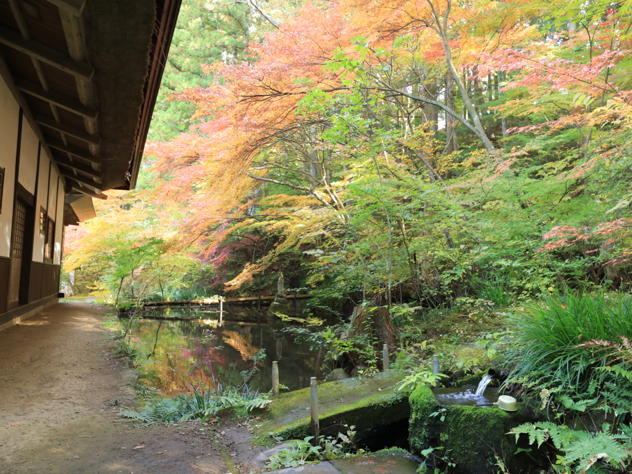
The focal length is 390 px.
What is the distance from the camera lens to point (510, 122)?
14.5 meters

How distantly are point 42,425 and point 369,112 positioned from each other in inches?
297

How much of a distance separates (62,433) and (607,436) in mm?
4396

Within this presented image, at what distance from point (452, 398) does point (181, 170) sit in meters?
9.35

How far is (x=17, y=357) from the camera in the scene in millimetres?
5489

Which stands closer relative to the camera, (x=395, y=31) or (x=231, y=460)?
(x=231, y=460)

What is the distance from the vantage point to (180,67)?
2024 cm

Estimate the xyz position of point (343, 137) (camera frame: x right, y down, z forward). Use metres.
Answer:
(0.50, -1.81, 7.09)

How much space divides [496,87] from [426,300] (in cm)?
1083

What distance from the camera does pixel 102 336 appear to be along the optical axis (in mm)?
7861

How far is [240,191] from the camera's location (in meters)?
11.1

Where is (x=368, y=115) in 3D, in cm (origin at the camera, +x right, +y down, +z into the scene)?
(134, -312, 997)

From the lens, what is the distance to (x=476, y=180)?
23.5 ft

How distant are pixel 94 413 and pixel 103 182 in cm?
735

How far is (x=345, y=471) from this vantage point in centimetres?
328

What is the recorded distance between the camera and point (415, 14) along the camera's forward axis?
860 cm

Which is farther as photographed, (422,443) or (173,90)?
(173,90)

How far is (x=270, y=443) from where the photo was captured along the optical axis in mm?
3807

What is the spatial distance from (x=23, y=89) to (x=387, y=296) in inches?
278

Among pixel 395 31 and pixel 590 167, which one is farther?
pixel 395 31

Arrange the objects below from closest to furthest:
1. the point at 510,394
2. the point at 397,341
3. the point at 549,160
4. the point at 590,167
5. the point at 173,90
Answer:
the point at 510,394 < the point at 590,167 < the point at 397,341 < the point at 549,160 < the point at 173,90

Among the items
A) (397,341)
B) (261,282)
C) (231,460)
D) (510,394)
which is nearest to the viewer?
(231,460)

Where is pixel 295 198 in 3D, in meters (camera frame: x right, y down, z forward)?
(-0.57, -1.10, 11.26)
